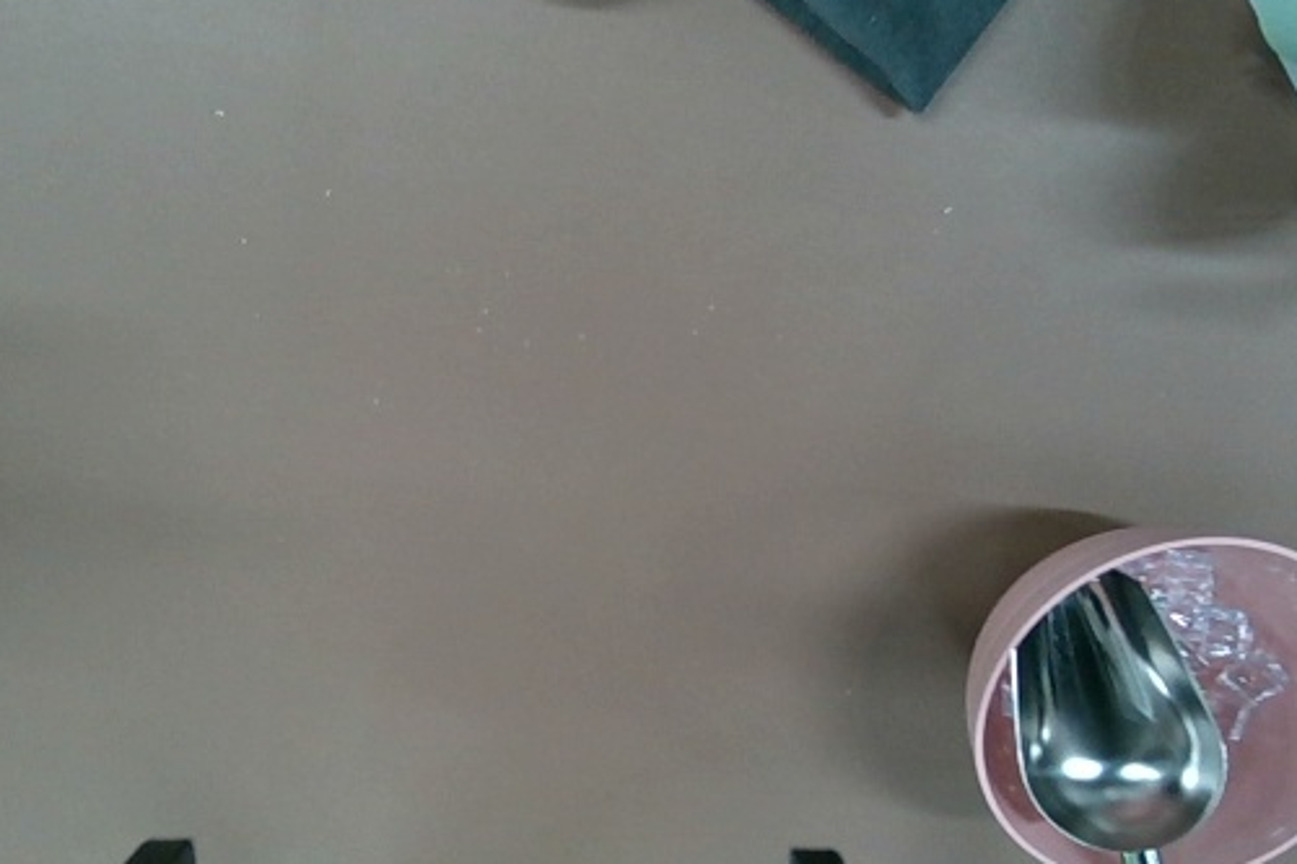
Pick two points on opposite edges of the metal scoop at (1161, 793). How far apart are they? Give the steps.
Real span ≈ 8.4 cm
Edges: (1077, 841), (1226, 756)
Apparent span = √((1226 - 1077)² + (841 - 756)²) = 172 px
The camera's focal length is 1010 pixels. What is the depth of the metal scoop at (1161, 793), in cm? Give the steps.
Depth = focal length × real span / apparent span = 1010 × 8.4 / 172 = 49.3 cm
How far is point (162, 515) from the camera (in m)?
0.58
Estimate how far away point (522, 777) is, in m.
0.63
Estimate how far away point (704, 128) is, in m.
0.50
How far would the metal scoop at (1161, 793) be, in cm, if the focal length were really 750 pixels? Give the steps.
Depth = focal length × real span / apparent span = 750 × 8.4 / 172 = 36.6 cm
